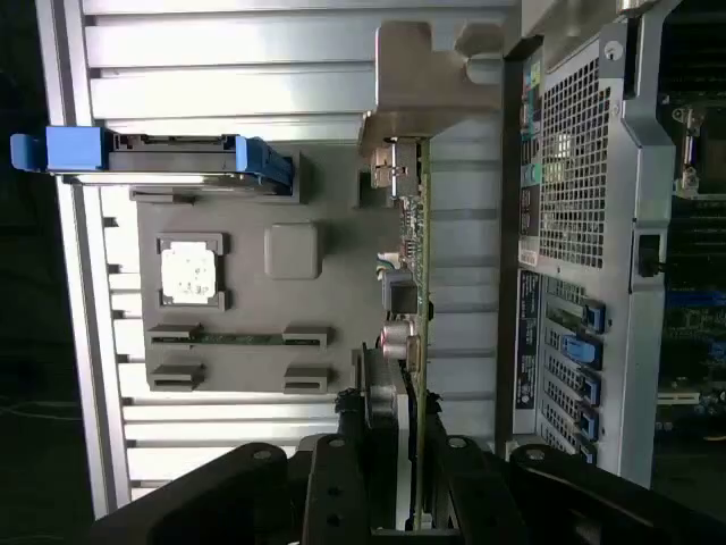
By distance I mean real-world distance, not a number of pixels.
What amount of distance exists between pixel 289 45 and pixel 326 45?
0.094 feet

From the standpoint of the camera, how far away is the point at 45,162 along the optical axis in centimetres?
21.9

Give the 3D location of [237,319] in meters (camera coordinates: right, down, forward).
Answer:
(-0.105, 0.035, 0.377)

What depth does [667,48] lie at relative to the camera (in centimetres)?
33.0

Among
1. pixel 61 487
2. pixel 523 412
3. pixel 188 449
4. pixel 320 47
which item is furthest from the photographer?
pixel 61 487

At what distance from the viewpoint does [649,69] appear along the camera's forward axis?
208 millimetres

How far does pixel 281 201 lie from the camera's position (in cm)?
32.6

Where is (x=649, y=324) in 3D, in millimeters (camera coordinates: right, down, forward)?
(136, 22, 210)

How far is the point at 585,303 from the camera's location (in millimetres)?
247

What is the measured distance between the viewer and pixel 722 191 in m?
0.345

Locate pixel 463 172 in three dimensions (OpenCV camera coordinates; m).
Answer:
(0.083, -0.087, 0.365)

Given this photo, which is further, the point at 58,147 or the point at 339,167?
the point at 339,167

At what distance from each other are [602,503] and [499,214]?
0.293 meters

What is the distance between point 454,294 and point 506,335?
54 mm

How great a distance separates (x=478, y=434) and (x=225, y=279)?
10.16 inches

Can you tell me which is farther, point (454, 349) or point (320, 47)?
point (454, 349)

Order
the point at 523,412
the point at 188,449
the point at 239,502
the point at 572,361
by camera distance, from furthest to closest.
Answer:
the point at 188,449
the point at 523,412
the point at 572,361
the point at 239,502

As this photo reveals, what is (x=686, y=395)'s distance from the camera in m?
0.357

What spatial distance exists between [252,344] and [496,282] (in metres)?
0.208

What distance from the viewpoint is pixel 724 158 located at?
1.121 feet

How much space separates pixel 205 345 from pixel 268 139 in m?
0.174

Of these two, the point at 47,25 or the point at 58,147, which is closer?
the point at 58,147

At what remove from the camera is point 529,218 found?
335mm
